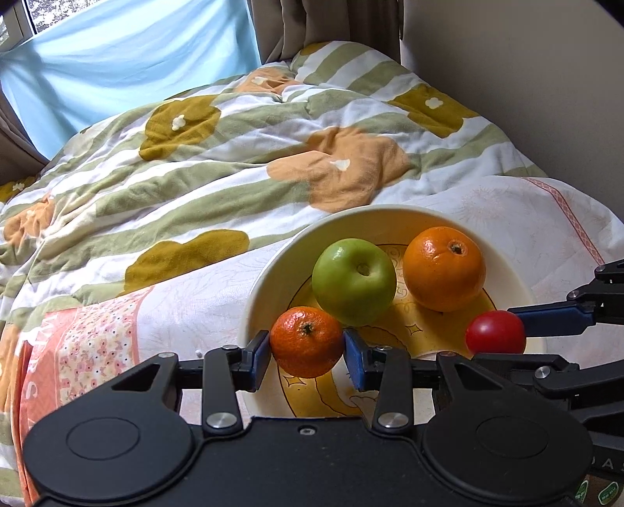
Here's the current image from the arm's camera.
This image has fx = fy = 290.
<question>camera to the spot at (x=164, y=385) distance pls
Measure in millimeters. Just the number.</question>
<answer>74</answer>
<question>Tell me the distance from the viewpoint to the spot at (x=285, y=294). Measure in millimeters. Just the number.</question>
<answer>195</answer>
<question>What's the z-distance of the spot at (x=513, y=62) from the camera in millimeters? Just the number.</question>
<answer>522</answer>
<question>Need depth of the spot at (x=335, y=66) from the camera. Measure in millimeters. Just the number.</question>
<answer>762</answer>
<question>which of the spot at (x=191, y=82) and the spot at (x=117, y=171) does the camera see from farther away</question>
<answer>spot at (x=191, y=82)</answer>
